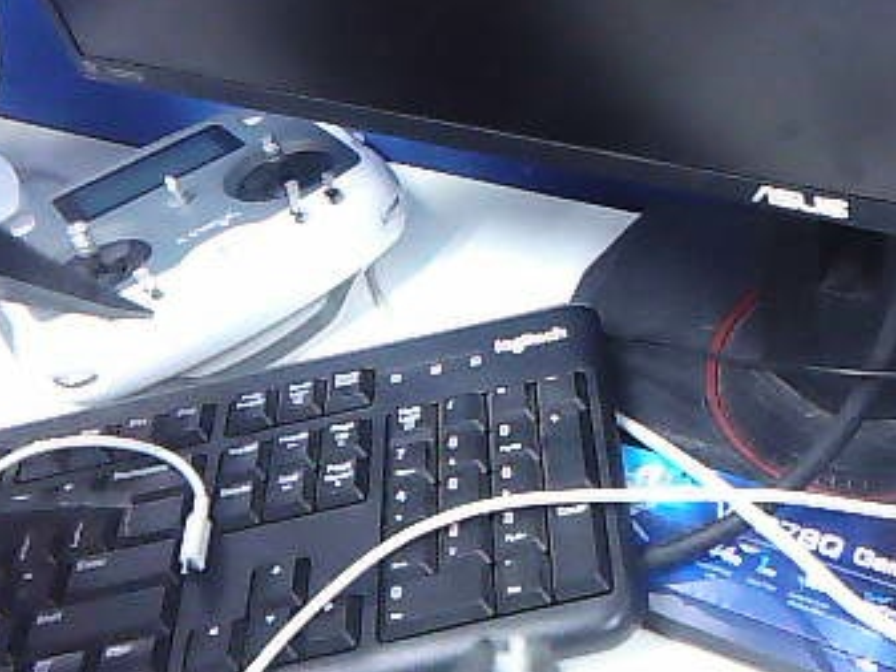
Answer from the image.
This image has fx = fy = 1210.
What direction, left or right, puts the gripper in line with the keyboard at (211, 543)?
left

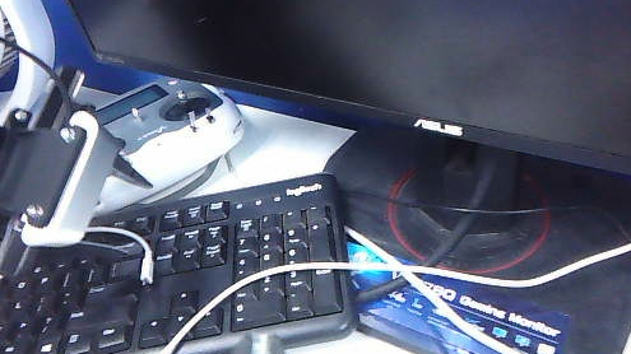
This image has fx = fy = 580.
What direction, left or right, puts the gripper in line with the black keyboard at (129, 284)?
left

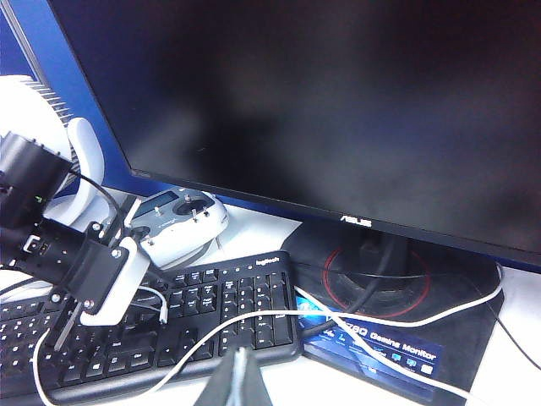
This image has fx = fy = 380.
What direction, left or right, puts the gripper in line with the keyboard at (212, 314)?
left

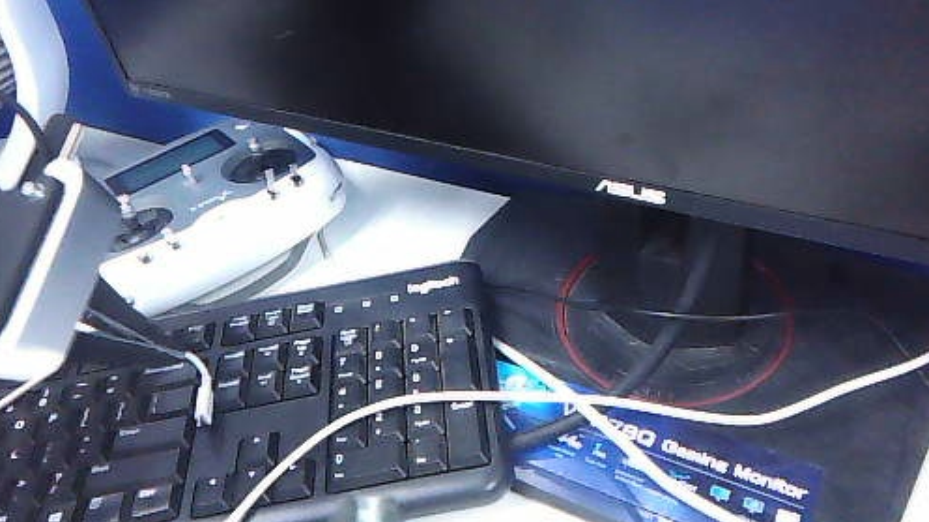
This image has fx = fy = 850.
What direction, left or right, puts the gripper in line with the keyboard at (305, 421)?
left

